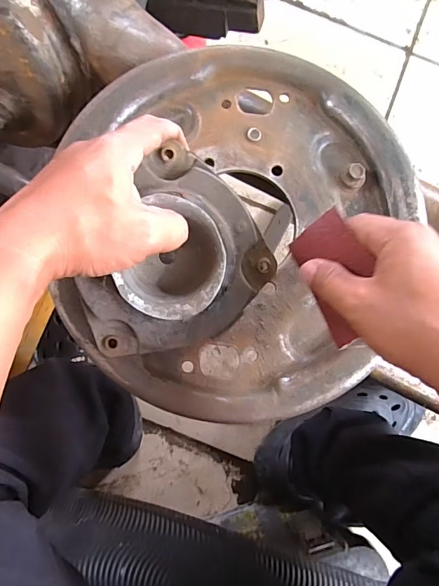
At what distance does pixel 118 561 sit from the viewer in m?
0.41

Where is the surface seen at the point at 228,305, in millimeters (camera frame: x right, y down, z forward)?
(7, 9, 295)

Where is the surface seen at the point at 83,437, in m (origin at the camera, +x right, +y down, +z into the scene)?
(-0.148, 0.157, 0.447)

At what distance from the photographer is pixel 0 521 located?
243 mm

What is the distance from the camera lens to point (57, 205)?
0.21m

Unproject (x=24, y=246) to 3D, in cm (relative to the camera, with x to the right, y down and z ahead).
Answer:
(-9.5, -2.3, 20.0)

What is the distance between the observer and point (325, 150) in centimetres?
34.8

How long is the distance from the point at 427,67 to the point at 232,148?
63.0 centimetres

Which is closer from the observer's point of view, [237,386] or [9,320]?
[9,320]

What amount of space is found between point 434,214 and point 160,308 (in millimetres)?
265

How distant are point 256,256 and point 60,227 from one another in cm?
14.4

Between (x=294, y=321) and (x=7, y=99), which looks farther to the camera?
(x=7, y=99)

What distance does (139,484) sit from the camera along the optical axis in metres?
0.62

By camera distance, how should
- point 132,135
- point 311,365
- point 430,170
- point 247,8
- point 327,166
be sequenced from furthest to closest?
point 430,170 → point 247,8 → point 327,166 → point 311,365 → point 132,135

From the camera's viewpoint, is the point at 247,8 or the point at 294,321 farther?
the point at 247,8

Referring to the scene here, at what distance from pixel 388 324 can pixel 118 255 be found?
0.15m

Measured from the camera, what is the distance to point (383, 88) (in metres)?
0.74

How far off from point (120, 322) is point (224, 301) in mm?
74

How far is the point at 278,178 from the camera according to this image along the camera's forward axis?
34.0cm

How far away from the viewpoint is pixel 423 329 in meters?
0.20

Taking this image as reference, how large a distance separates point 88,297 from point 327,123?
24.2 cm

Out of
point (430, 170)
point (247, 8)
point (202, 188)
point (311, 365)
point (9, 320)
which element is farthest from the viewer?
point (430, 170)

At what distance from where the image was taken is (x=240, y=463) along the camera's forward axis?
644 mm
